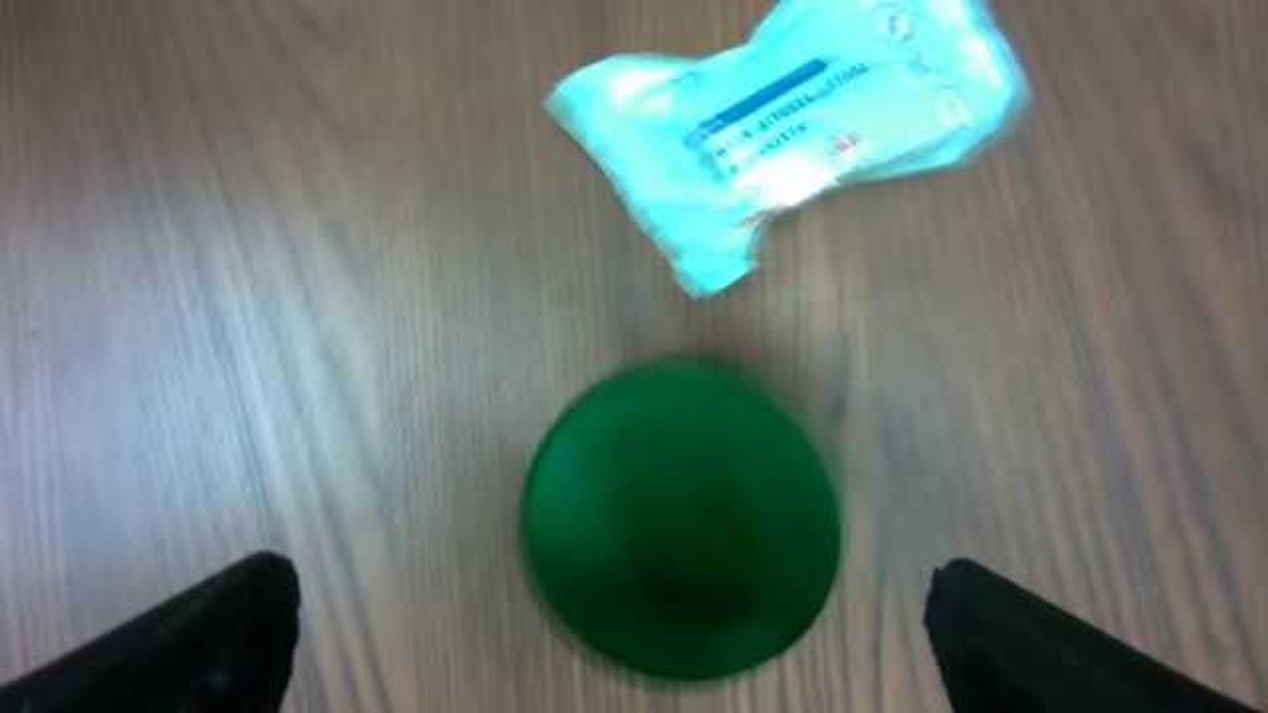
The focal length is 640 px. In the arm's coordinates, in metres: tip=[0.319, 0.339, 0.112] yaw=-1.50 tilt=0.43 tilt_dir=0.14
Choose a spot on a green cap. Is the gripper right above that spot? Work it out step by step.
Green cap: pixel (680, 519)
Spot straight below the gripper: (632, 529)
Error right in the image ≈ 0.009 m
Error up in the image ≈ 0.001 m
Image right, in the arm's axes = (cos(yaw), sin(yaw)) = (cos(-1.50), sin(-1.50)) = (0.071, -0.997)
Image up, in the arm's axes = (-sin(yaw), cos(yaw)) = (0.997, 0.071)
Move = error right · image right + error up · image up = 0.009 · (0.071, -0.997) + 0.001 · (0.997, 0.071) = (0.002, -0.009) m
Target = tip + move = (0.319, 0.339) + (0.002, -0.009) = (0.321, 0.330) m
Distance to move = √(0.002² + (-0.009)²) = 0.009 m
Lined up (within 0.02 m)? 0.009 < 0.02, so yes
